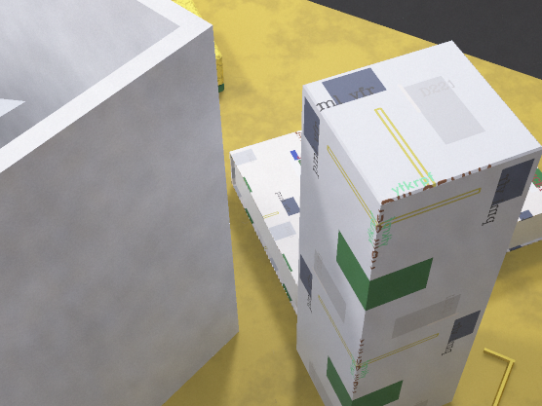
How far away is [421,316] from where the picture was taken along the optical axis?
0.352 meters

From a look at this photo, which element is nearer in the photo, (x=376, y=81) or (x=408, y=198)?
(x=408, y=198)

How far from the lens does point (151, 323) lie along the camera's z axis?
0.391 m

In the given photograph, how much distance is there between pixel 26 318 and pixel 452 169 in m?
0.166

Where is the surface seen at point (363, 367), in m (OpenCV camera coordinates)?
(0.041, 0.073, 0.366)

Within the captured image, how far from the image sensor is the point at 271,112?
0.590 metres

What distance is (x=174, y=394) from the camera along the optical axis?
0.452 meters

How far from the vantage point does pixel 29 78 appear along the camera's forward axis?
1.437 feet

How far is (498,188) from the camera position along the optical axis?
11.73 inches

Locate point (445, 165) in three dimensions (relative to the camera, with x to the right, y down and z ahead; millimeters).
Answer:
(60, -13, 285)

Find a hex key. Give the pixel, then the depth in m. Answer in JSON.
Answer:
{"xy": [500, 387], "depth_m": 0.449}

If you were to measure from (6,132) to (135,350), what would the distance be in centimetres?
19.7

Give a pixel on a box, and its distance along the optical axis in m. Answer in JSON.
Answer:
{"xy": [402, 230], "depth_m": 0.292}

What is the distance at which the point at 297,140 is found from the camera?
0.528m

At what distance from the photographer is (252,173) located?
511 millimetres

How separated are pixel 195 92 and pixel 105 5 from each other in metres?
0.054

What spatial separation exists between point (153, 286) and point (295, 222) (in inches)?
5.28
